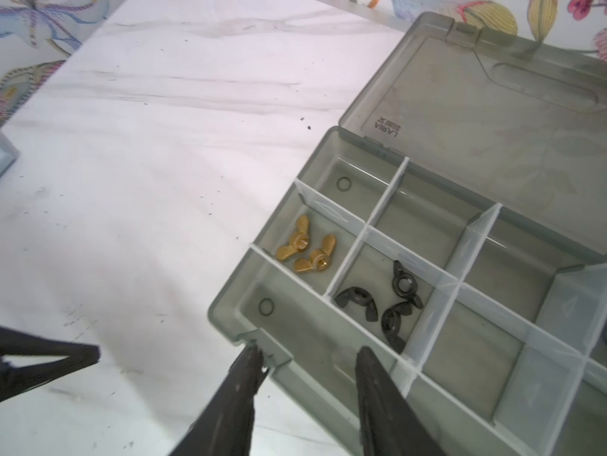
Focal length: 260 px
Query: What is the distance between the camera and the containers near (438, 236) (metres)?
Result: Maybe 0.237 m.
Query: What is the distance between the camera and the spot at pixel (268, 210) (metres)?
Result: Maybe 0.280 m.
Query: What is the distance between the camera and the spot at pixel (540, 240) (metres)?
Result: Maybe 0.193 m.
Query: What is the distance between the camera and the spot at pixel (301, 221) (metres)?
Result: Maybe 0.258 m.
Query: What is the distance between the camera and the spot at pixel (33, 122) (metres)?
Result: Maybe 0.399 m.
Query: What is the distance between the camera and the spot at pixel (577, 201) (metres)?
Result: Maybe 0.220 m.
